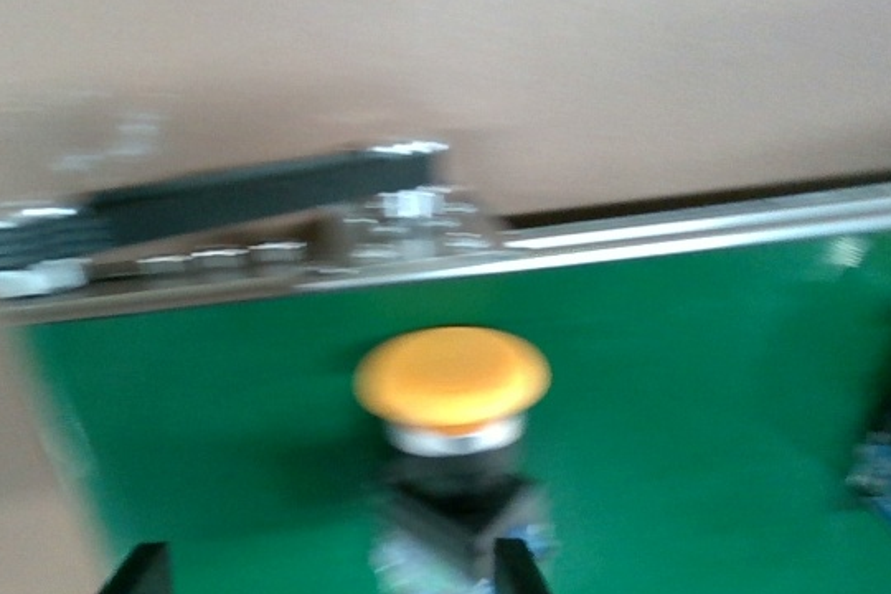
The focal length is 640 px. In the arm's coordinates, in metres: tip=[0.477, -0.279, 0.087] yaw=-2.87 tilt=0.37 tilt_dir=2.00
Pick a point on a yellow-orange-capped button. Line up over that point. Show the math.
Yellow-orange-capped button: pixel (452, 380)
Going straight down, the gripper lands at: (333, 492)
Error right in the picture ≈ 0.032 m
Error up in the picture ≈ 0.043 m
Picture right, in the arm's axes = (cos(yaw), sin(yaw)) = (cos(-2.87), sin(-2.87)) = (-0.963, -0.268)
Picture up, in the arm's axes = (-sin(yaw), cos(yaw)) = (0.268, -0.963)
Move = error right · picture right + error up · picture up = 0.032 · (-0.963, -0.268) + 0.043 · (0.268, -0.963) = (-0.019, -0.050) m
New position = tip + move = (0.477, -0.279) + (-0.019, -0.050) = (0.458, -0.329) m
Distance to move = √((-0.019)² + (-0.050)²) = 0.053 m
Lined up to begin with (within 0.02 m)? 0.053 ≥ 0.02, so no
